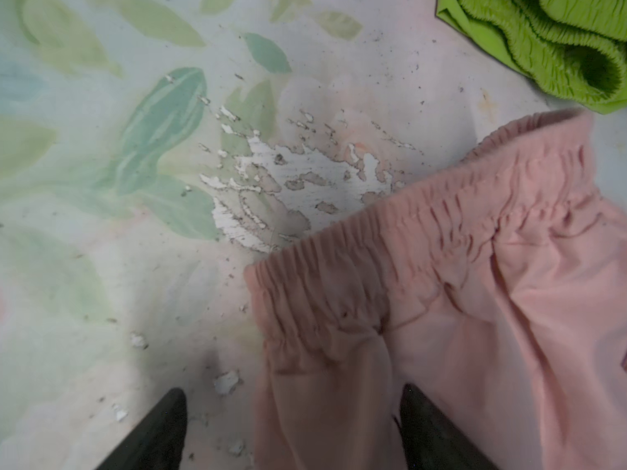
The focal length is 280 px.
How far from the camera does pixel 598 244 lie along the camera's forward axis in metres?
0.135

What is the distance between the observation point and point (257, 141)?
0.455 feet

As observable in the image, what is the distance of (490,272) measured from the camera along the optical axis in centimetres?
14.5

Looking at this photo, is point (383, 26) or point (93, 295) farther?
point (383, 26)

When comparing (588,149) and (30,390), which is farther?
(588,149)

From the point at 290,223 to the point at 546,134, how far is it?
4.56 inches

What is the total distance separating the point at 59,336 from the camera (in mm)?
95

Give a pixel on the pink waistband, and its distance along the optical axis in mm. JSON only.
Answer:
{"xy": [379, 247], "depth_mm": 122}

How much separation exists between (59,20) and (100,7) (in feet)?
0.054

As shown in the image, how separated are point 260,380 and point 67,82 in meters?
0.143

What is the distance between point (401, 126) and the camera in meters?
0.186

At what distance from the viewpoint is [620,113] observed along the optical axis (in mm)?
341

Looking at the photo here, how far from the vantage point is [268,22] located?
147 millimetres

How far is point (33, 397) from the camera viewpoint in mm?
90

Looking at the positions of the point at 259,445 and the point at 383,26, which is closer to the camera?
the point at 259,445

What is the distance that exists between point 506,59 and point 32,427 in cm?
34.5

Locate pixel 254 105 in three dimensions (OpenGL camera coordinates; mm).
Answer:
(-30, 61, -139)

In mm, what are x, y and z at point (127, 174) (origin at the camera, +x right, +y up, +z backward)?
(-78, 24, -110)
